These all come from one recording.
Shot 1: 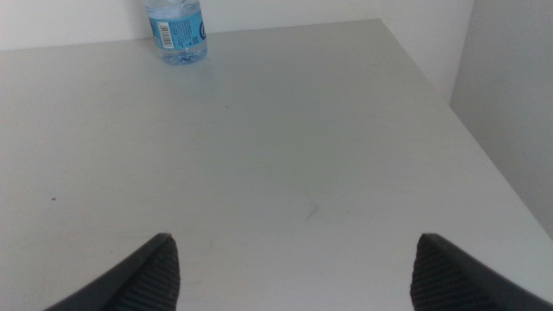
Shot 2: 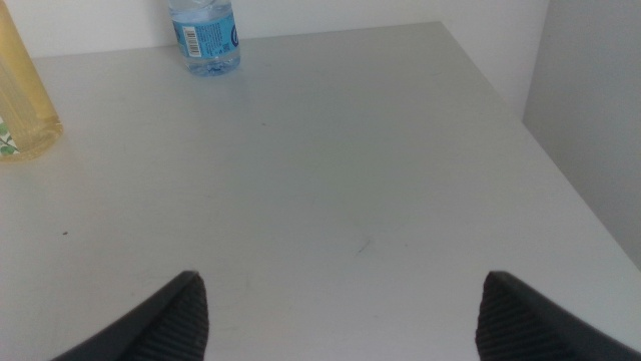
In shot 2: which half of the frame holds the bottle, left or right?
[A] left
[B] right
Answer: [A]
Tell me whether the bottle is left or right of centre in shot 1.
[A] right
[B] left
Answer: [B]
